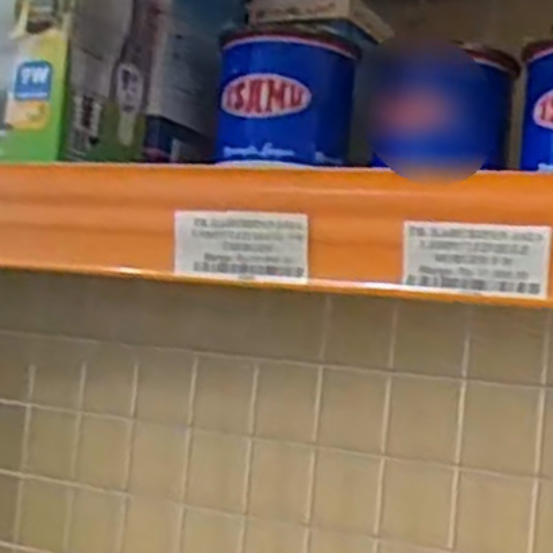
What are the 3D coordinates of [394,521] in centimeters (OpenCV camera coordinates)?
(8.4, 17.3, 68.3)

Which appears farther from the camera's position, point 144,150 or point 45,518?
point 45,518

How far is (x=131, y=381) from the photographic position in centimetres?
77.6

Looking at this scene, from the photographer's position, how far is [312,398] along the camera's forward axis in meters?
0.715

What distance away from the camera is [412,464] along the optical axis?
26.94 inches

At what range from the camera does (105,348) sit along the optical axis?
2.582ft

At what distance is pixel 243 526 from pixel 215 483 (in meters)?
0.040

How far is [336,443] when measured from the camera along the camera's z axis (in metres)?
0.707

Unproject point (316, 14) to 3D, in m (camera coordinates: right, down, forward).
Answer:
(0.021, -0.139, 0.513)

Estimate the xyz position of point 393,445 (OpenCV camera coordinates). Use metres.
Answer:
(0.084, 0.121, 0.691)

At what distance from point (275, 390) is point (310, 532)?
107mm

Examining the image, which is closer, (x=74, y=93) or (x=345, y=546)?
(x=74, y=93)

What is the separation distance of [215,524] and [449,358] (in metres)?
0.226

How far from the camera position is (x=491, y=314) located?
66.4 cm

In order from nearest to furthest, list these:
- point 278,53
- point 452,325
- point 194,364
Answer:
point 278,53, point 452,325, point 194,364

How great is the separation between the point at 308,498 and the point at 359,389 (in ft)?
0.298

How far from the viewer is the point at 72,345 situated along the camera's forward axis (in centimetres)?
80.7

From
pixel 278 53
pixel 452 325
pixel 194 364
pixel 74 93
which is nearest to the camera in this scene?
pixel 74 93

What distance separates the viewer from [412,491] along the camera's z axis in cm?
68.2

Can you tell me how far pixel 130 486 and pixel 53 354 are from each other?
0.131 meters

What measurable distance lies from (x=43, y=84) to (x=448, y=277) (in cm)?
19.3

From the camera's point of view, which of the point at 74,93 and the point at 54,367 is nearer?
the point at 74,93

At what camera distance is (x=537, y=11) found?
0.689 m
